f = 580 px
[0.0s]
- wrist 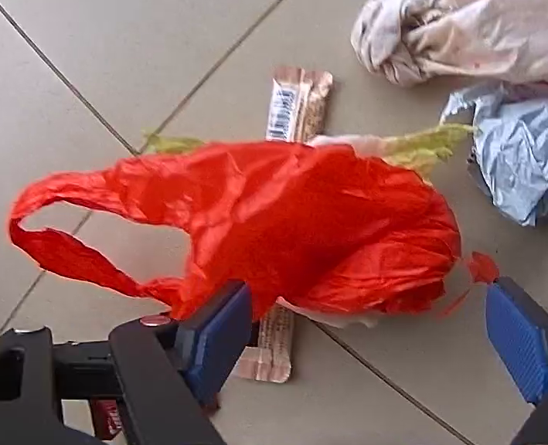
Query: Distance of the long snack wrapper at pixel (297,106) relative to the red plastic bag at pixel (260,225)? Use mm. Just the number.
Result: 110
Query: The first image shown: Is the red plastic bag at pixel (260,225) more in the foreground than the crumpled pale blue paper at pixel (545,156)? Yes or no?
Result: Yes
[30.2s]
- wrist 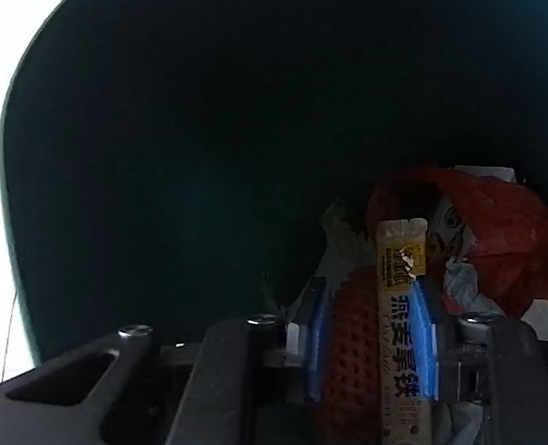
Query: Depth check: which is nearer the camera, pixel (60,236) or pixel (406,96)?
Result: pixel (60,236)
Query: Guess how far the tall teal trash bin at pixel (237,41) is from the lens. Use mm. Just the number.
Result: 222
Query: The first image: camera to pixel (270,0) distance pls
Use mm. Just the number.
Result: 261
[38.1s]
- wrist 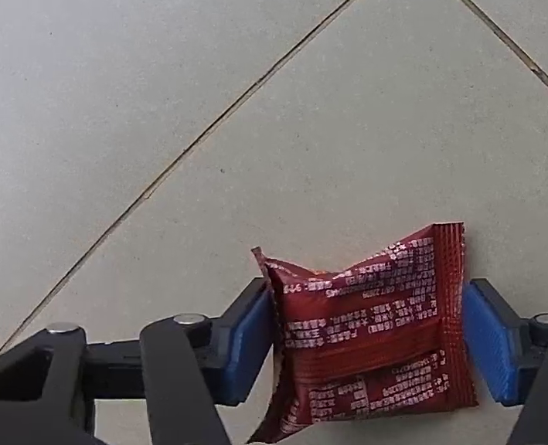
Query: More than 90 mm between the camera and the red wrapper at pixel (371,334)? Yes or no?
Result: Yes
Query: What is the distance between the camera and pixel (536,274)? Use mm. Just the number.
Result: 147
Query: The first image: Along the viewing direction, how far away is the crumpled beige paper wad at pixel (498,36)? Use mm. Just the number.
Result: 216
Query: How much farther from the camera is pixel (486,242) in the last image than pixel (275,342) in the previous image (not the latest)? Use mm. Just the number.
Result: 49
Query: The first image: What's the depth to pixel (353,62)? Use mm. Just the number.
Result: 260
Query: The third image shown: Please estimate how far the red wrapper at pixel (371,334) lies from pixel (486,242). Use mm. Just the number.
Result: 40
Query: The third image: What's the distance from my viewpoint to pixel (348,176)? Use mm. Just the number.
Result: 156
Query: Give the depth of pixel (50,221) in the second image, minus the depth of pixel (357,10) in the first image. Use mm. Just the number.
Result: -100
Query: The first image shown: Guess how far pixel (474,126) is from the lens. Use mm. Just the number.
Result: 243
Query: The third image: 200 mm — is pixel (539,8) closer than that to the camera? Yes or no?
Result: Yes
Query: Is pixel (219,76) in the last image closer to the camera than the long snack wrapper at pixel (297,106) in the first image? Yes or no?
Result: Yes
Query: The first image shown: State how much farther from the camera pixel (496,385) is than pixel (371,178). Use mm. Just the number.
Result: 74
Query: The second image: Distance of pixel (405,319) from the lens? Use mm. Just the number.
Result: 262
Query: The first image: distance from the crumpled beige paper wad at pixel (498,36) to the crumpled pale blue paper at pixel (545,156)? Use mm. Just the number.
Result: 57
